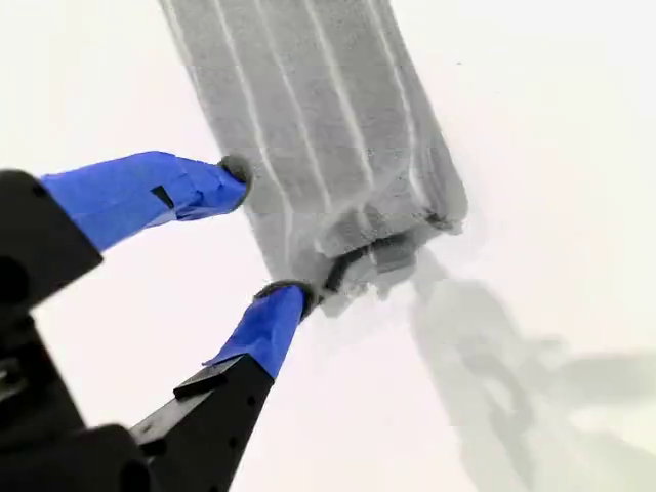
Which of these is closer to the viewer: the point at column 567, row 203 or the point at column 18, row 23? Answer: point at column 567, row 203
